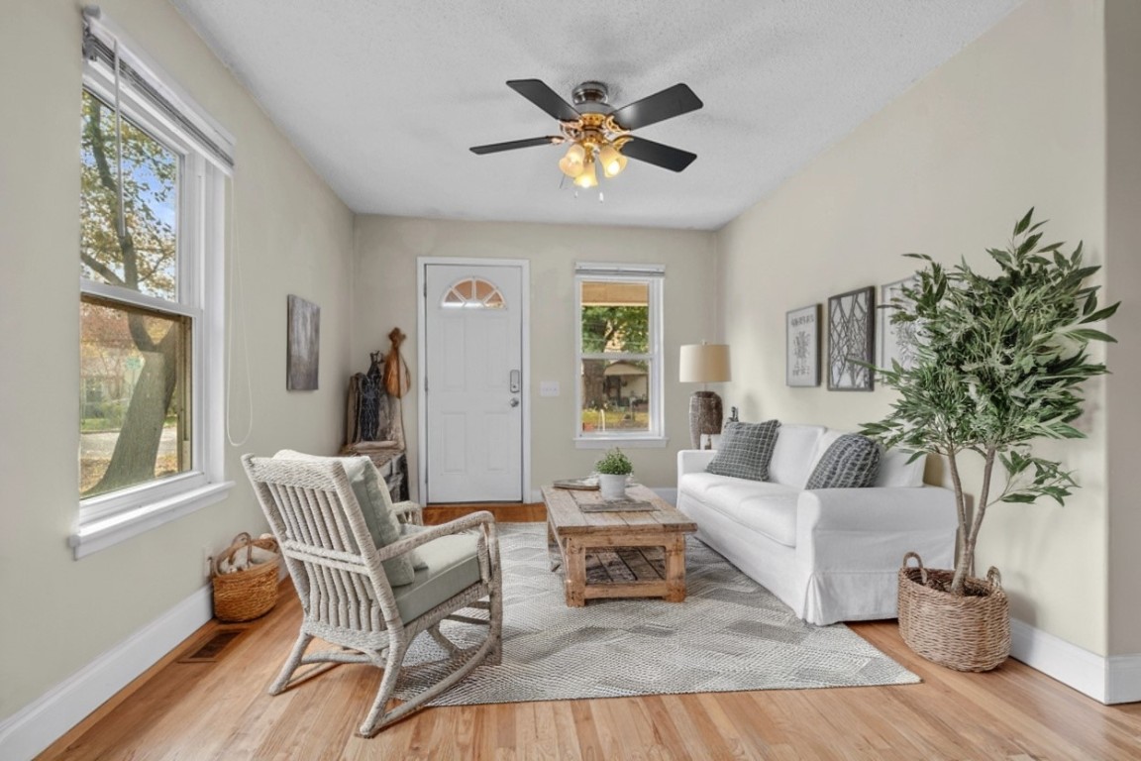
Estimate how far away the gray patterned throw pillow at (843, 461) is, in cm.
282.2
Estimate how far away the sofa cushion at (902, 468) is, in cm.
280.7
